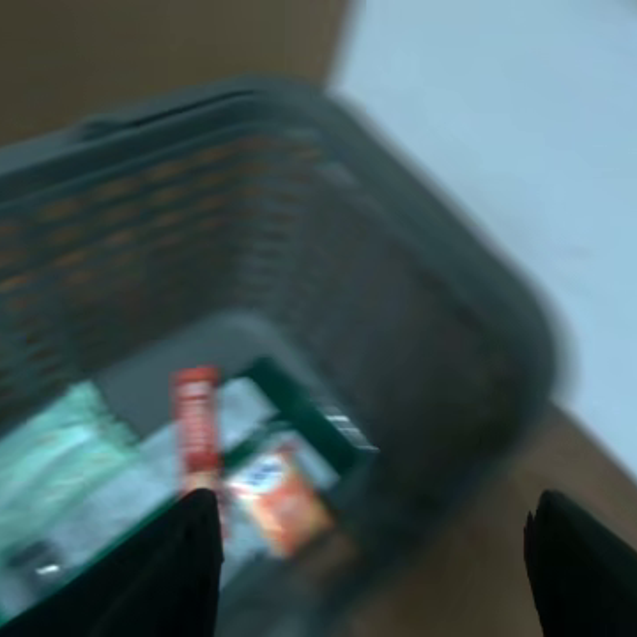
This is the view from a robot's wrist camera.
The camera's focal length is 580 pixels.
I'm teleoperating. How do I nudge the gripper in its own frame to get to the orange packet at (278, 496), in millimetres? left by 75 millimetres / down by 261 millimetres / forward by 283 millimetres
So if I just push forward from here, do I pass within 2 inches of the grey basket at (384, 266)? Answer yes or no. no
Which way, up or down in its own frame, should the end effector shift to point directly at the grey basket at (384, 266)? down
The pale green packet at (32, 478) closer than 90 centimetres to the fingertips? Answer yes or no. yes
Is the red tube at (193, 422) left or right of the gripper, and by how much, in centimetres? left by 15.3 centimetres
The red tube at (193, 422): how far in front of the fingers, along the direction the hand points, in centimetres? around 33.5 centimetres
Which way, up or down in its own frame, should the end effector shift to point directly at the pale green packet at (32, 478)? down
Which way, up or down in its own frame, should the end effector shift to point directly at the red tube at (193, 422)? down
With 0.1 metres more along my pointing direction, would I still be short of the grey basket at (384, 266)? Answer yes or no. yes
